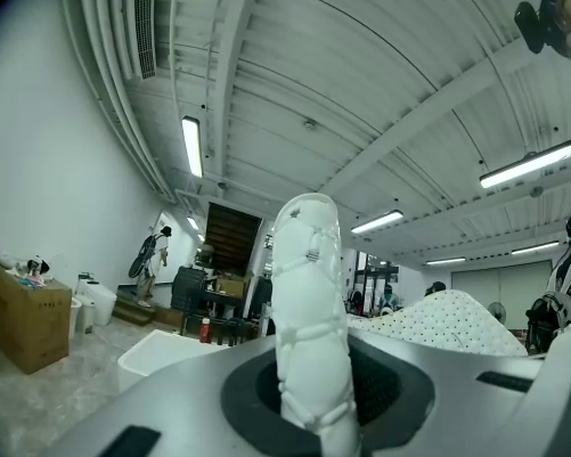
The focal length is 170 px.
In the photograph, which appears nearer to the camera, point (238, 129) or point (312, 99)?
point (312, 99)

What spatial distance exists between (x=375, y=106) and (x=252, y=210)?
3.002m

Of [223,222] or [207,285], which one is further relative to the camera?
[223,222]

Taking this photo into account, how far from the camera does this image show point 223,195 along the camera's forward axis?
362.5 cm

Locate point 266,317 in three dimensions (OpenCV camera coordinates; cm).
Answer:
(-38.3, 156.3, 284.2)

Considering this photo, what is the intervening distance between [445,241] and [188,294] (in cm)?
544.6

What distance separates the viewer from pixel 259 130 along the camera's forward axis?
198.8 centimetres

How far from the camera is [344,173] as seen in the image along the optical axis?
2.153 metres

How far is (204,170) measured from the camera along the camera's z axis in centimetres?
298.8

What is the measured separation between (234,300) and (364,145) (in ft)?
9.881

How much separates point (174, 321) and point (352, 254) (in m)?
5.473

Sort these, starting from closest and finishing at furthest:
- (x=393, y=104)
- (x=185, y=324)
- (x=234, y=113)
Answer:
(x=393, y=104), (x=234, y=113), (x=185, y=324)

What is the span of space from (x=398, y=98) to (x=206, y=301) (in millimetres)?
4213

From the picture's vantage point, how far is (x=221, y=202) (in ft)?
12.039

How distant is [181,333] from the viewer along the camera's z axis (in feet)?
7.745

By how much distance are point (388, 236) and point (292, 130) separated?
3.098 m

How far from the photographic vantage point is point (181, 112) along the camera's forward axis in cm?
186.4

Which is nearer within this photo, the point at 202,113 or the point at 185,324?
the point at 202,113

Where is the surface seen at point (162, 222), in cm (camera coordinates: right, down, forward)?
(-326.2, -20.3, 424.1)

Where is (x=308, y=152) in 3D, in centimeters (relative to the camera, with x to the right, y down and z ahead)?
(27.0, -98.9, 213.7)

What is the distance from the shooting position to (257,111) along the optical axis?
68.22 inches

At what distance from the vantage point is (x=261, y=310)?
3353 millimetres

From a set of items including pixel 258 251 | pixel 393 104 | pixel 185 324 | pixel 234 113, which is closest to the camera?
pixel 393 104
